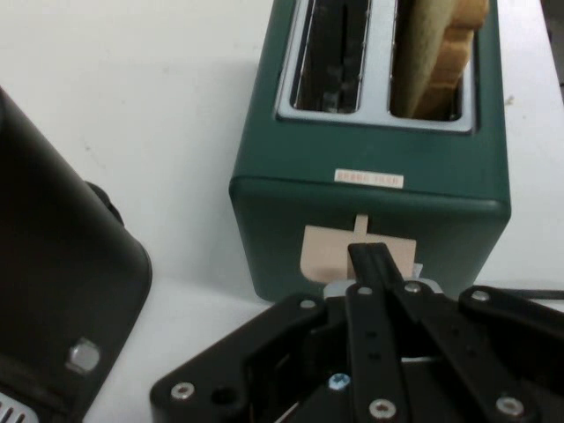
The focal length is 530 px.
Query: Which lies at a shorter distance from the camera: the toaster at (371, 202) or the coffee machine at (63, 291)?
Result: The toaster
Query: The spot at (139, 332) or the spot at (23, 281), which one's closer?
Result: The spot at (23, 281)
Query: What's the camera depth reading for the bread slice at (441, 45)?
Result: 25.9 centimetres
Query: Depth-wise, which is further back, the spot at (468, 374) or the spot at (100, 101)?
Result: The spot at (100, 101)
